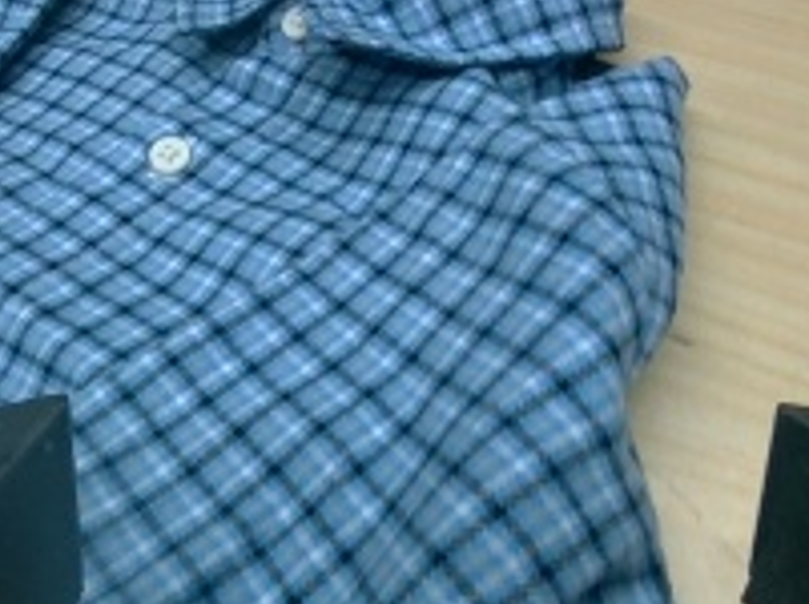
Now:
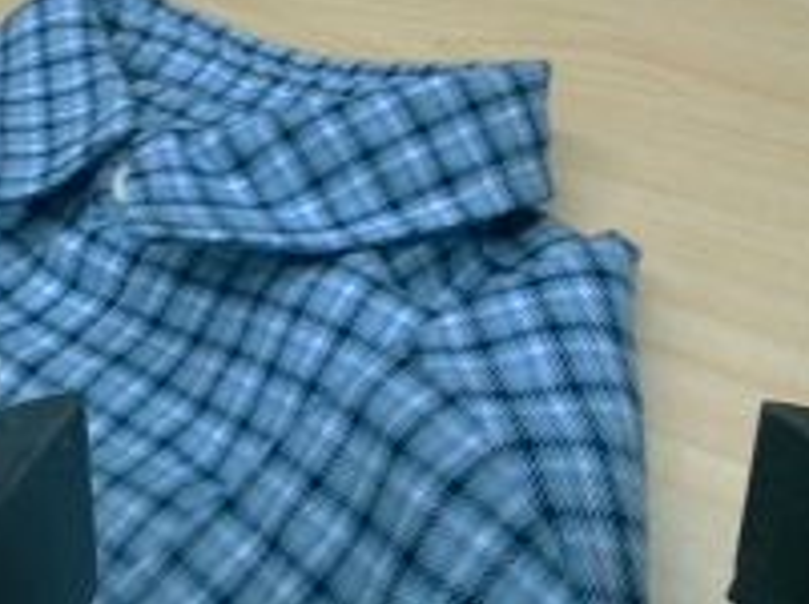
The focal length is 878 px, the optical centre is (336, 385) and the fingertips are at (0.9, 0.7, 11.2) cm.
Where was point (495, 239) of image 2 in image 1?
[575, 79]
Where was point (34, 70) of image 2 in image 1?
out of view
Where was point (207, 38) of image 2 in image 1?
out of view
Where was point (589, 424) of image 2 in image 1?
[647, 160]
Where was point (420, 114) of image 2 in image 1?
out of view
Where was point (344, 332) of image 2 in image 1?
[465, 117]
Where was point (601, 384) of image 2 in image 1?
[657, 142]
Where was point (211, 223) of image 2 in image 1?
[370, 37]
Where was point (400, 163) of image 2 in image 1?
[511, 8]
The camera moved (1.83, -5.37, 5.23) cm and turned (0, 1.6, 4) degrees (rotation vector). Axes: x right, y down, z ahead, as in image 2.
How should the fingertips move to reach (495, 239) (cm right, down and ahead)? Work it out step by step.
Same point in image 1: (575, 79)
Lens distortion: small
With the camera's turn undone = (575, 79) rotated by (0, -1.6, -4) degrees = (527, 66)
Shift in y = 66 - 239 = -173 px
Pixels from centre = 66 - 385 = -319 px
Depth = (focal length * move down - pixels from centre * move ahead) / shift = (878 * (-5.37) - (-319) * 5.23) / (-173) = (-4714.86 - (-1668.37)) / (-173) = -3046.49 / (-173) = 17.6 cm
Right of the camera = (x - centre x) * depth / focal length = (495 - 336) * 17.6 / 878 = 3.2 cm
Down from the camera = (y - centre y) * depth / focal length = (239 - 385) * 17.6 / 878 = -2.9 cm
From the fingertips = (right, down, depth) - fingertips = (3.2, -2.9, 17.6) - (0.9, 0.7, 11.2) = (2.3, -3.6, 6.4) cm
Between the fingers? no
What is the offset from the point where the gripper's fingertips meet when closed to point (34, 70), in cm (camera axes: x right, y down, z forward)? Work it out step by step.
Same point in image 1: out of view, so can't triangulate
Depth by eye: about 20.5 cm
Right of the camera = (x - centre x) * depth / focal length = (34 - 336) * 20.5 / 878 = -7.1 cm
Down from the camera = (y - centre y) * depth / focal length = (70 - 385) * 20.5 / 878 = -7.4 cm
From the fingertips = (right, down, depth) - fingertips = (-7.1, -7.4, 20.5) - (0.9, 0.7, 11.2) = (-8.0, -8.1, 9.3) cm
Between the fingers? no
